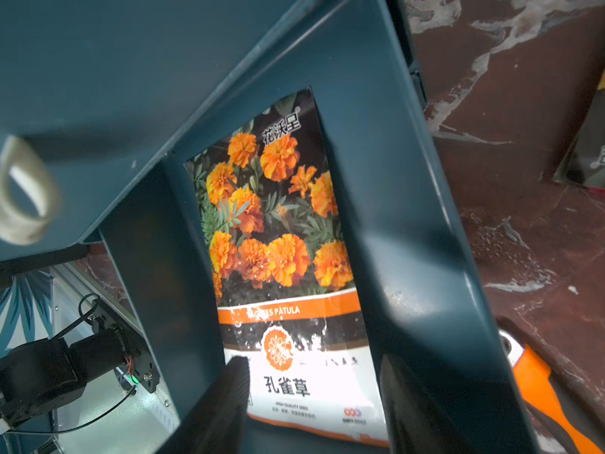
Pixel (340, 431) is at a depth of 135 millimetres.
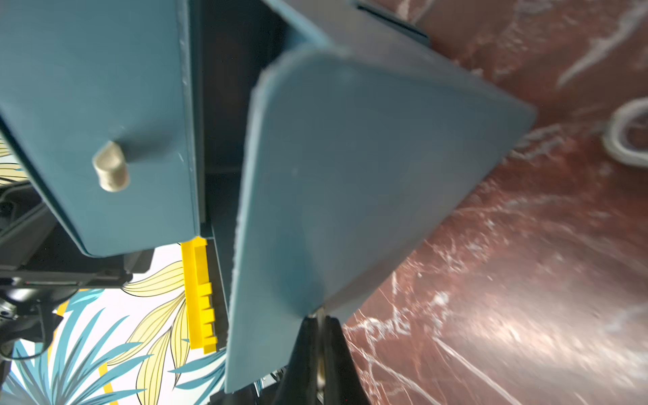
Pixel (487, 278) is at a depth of 143 millimetres.
